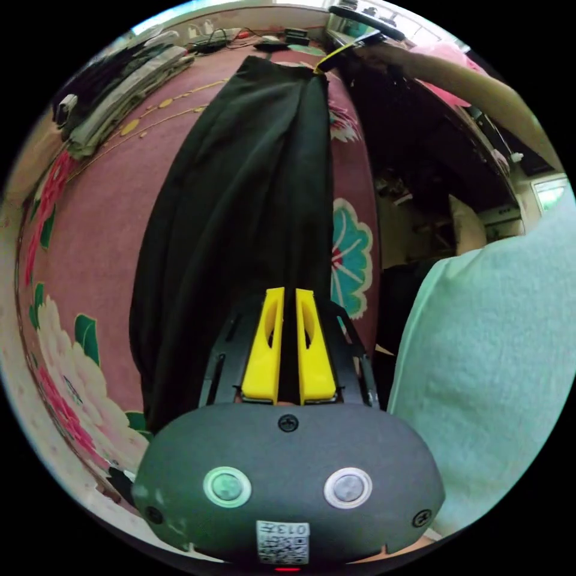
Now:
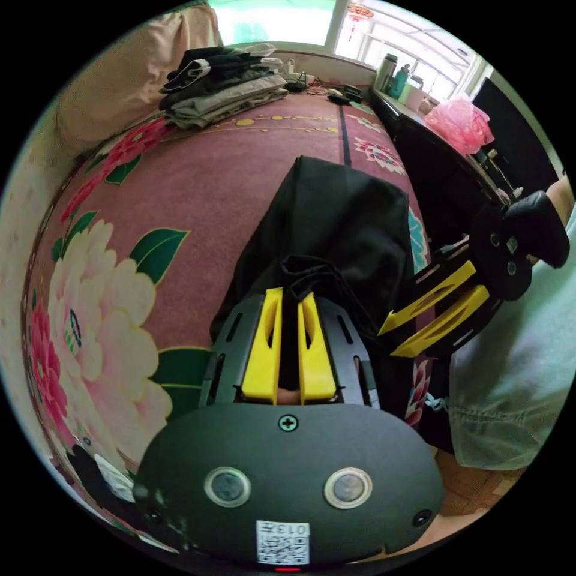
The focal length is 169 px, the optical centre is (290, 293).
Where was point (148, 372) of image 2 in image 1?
[126, 423]
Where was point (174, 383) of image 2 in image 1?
[142, 430]
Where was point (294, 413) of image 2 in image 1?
on the gripper
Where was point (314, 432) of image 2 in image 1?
on the gripper
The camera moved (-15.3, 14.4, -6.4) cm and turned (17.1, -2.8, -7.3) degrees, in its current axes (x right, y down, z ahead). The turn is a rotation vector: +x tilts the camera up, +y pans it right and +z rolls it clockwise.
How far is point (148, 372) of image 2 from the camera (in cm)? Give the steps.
In image 1: (126, 423)
Lens distortion: too large to triangulate
Estimated depth ≈ 17.2 cm
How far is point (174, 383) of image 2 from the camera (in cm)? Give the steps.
In image 1: (142, 430)
Lens distortion: too large to triangulate
Estimated depth ≈ 17.3 cm
